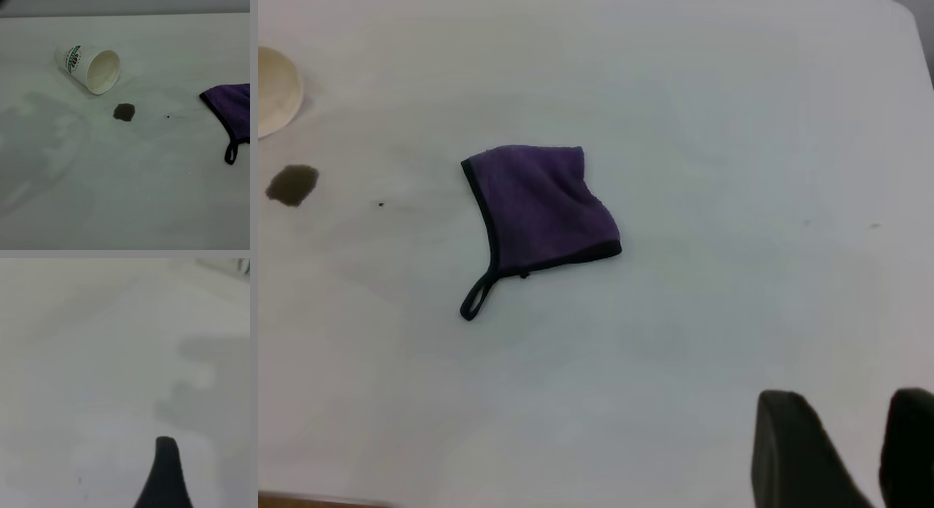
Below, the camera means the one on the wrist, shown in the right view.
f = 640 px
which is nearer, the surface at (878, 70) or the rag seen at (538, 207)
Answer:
The rag seen at (538, 207) is in front.
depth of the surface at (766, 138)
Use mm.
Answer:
614 millimeters.
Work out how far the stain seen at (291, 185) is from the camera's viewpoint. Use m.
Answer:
The stain seen at (291, 185) sits about 0.573 meters away.
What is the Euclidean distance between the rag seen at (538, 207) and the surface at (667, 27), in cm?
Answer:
Approximately 27.2 centimeters.
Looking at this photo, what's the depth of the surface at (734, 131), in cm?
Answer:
61.7 centimeters.
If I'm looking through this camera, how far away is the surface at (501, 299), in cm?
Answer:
Estimated at 52.1 centimeters.
